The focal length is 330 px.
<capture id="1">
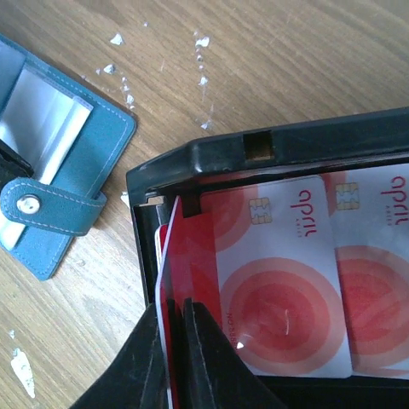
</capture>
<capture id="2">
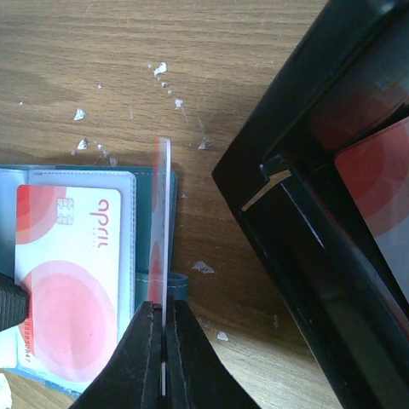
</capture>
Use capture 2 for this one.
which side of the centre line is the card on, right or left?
left
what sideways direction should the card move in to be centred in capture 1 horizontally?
left
